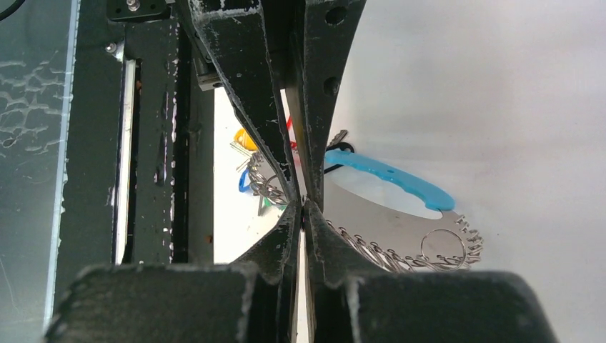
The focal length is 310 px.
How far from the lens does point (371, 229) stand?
0.922 feet

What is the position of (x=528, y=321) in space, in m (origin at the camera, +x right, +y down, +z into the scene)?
(0.022, 0.015, 0.031)

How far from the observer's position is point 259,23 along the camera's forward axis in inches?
3.95

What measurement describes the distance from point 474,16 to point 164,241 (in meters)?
0.38

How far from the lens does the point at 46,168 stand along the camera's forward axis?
0.32m

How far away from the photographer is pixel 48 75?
336 mm

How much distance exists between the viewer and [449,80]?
0.977 feet

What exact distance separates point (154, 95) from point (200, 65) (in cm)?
18.7

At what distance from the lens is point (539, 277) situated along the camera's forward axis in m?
0.26

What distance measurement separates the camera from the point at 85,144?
31.8cm

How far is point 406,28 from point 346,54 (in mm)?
231

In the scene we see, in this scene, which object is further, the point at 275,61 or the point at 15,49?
the point at 15,49

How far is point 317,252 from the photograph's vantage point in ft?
0.28

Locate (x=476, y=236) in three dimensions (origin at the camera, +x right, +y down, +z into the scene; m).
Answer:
(0.151, 0.058, 0.271)

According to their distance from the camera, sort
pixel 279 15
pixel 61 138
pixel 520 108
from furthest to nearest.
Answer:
pixel 61 138, pixel 520 108, pixel 279 15

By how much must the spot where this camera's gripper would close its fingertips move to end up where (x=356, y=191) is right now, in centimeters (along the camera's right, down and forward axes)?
(5.0, 0.1, 14.0)

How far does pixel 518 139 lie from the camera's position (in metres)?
0.28

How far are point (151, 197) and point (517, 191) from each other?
348 mm

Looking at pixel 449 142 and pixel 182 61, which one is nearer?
pixel 449 142

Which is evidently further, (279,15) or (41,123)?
(41,123)

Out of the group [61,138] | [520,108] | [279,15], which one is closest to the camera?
[279,15]

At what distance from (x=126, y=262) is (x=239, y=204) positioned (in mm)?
125

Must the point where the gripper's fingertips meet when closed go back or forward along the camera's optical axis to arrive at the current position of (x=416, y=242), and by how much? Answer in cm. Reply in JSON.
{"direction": "forward", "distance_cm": 12.3}

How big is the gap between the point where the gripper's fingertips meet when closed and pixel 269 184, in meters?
0.13

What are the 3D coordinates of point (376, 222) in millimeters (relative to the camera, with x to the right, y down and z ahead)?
(65, 47, 282)

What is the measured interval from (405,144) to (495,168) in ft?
0.28

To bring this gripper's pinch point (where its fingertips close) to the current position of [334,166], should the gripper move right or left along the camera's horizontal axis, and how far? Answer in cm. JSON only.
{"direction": "right", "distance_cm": 2.9}
